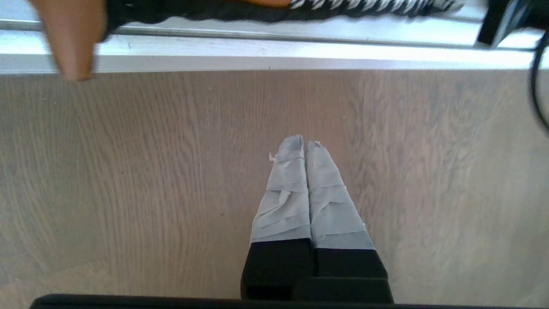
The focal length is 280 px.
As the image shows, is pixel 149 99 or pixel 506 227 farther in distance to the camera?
pixel 506 227

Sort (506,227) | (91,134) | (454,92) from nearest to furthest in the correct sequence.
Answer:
1. (91,134)
2. (454,92)
3. (506,227)

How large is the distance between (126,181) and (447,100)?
60.1 cm

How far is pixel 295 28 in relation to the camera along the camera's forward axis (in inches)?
12.36

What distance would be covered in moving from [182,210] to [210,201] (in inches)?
1.53

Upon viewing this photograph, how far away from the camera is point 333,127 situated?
0.453 m

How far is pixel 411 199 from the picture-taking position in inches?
23.04

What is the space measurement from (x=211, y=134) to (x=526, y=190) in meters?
0.986

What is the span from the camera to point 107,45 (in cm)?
24.1

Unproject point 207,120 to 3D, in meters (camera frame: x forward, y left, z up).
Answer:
(0.360, 0.088, 0.048)

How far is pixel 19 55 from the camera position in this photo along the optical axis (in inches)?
8.69

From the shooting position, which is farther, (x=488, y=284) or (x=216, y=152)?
(x=488, y=284)

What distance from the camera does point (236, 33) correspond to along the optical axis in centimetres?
28.6

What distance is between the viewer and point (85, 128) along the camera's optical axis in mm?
302

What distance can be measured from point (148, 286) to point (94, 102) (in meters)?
0.247

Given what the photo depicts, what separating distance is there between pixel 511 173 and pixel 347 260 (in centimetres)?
95.3

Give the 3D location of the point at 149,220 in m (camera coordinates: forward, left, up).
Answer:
(0.355, 0.161, -0.080)

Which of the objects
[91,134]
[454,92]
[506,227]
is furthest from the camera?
[506,227]

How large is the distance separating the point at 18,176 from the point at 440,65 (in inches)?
25.84

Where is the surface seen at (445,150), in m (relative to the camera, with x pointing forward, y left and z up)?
(0.602, -0.371, 0.016)

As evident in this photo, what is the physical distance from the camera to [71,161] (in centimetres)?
30.3

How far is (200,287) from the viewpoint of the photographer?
1.340ft

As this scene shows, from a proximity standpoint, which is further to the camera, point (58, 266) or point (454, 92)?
point (454, 92)
